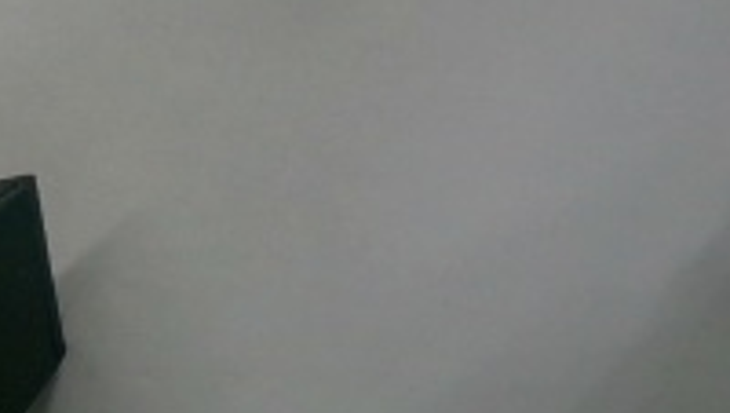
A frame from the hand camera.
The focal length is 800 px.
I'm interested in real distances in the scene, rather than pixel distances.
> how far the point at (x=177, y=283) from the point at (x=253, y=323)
1.1 centimetres.
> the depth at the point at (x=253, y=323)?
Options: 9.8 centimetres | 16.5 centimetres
9.8 centimetres
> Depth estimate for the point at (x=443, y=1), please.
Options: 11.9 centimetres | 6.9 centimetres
11.9 centimetres
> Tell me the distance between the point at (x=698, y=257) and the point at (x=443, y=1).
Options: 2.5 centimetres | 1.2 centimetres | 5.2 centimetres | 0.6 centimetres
5.2 centimetres
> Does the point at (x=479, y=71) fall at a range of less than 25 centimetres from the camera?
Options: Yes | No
Yes
